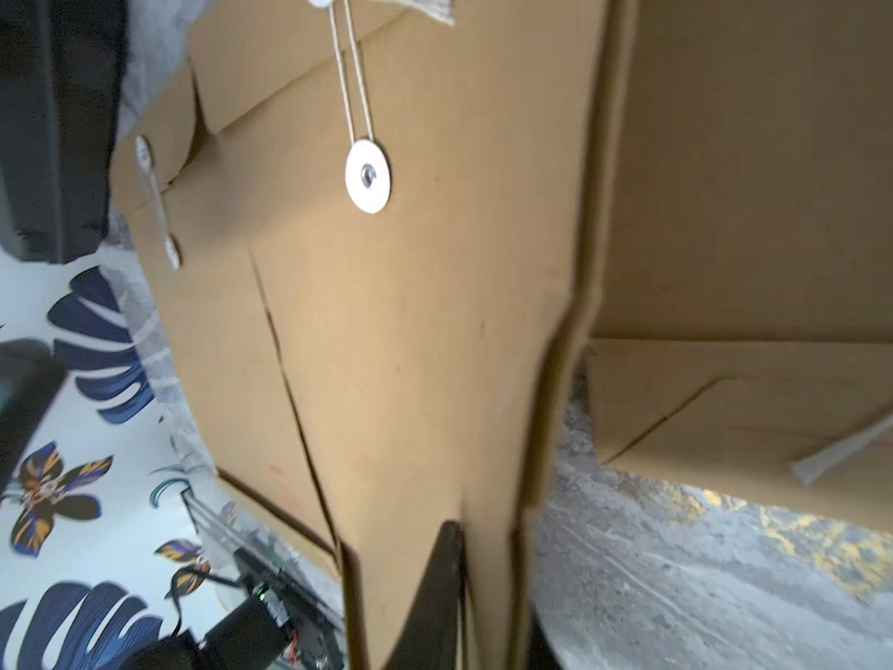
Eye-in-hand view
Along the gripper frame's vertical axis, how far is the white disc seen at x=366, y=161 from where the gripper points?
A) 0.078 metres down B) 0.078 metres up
B
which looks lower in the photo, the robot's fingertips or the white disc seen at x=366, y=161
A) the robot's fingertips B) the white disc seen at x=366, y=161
A
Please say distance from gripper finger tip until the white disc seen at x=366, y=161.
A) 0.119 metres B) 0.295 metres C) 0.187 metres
A
